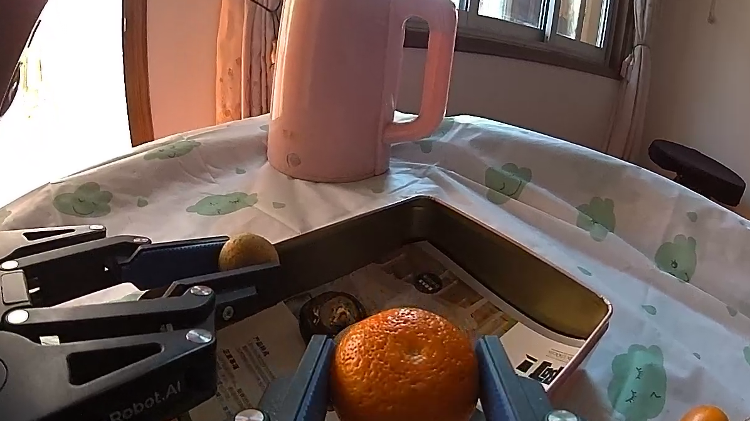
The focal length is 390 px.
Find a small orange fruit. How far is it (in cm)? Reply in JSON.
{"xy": [406, 366], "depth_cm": 9.9}
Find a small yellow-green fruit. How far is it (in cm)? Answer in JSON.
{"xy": [242, 250], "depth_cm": 15.1}
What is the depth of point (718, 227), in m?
0.284
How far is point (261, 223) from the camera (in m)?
0.295
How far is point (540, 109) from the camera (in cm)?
162.9
